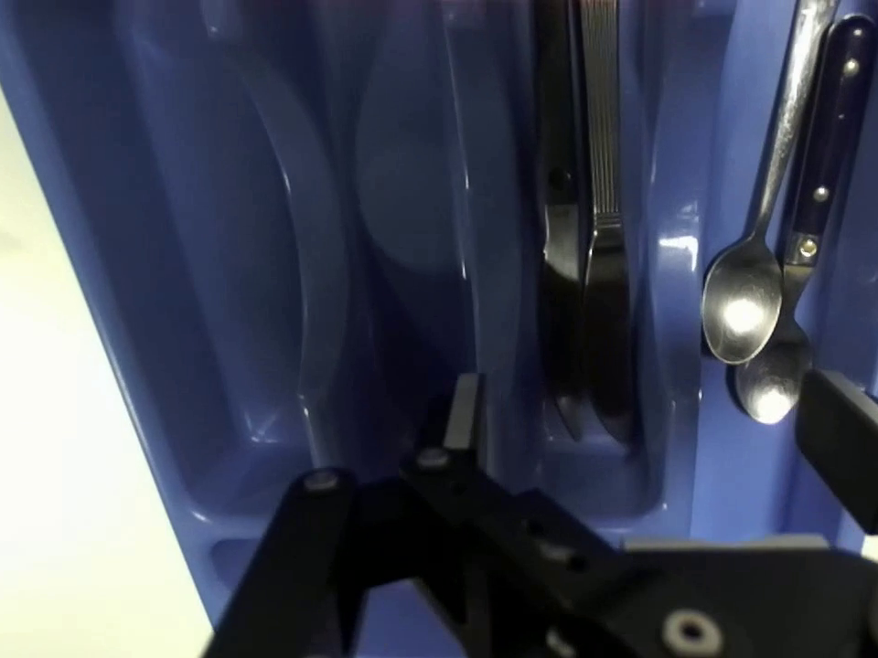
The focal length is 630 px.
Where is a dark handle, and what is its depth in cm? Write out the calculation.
Position in the image: (849, 51)
Opposite edges: (810, 120), (859, 129)
Size in pixels = √((859 - 810)² + (129 - 120)²) = 50 px
Physical size ≈ 1.6 cm
Distance from the camera = focal length · physical size / size in pixels = 630 · 1.6 / 50 = 20.2 cm
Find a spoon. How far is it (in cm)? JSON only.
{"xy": [744, 293], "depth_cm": 24.0}
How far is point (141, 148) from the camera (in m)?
0.231
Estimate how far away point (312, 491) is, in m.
0.107
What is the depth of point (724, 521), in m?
0.297
